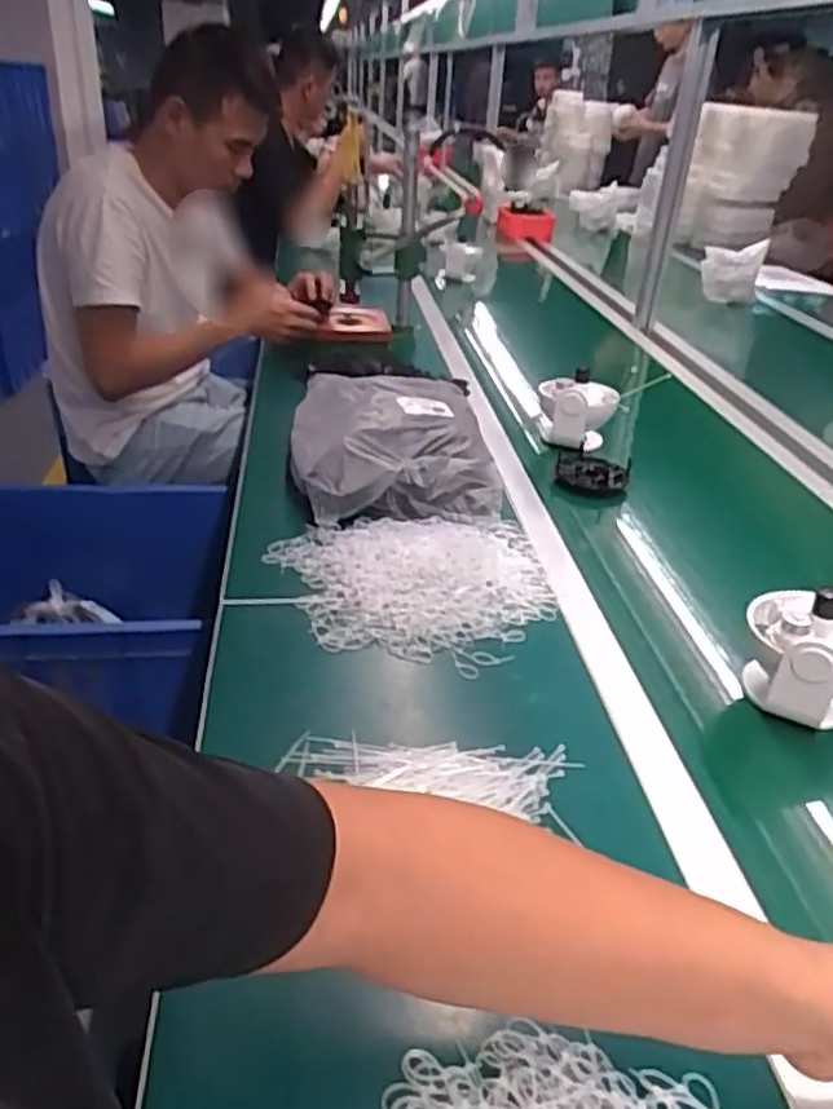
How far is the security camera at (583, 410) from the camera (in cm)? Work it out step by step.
Endpoints: (538, 401), (620, 401)
True size ≈ 12.6 cm
Size in pixels = 620 − 538 = 82 px
Focal length ≈ 810 px
Depth = focal length × true size / size in pixels = 810 × 12.6 / 82 = 124.5 cm
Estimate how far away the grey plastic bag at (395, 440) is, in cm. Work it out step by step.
Endpoints: (289, 466), (496, 466)
True size ≈ 28.2 cm
Size in pixels = 496 − 289 = 207 px
Depth = focal length × true size / size in pixels = 810 × 28.2 / 207 = 110.3 cm
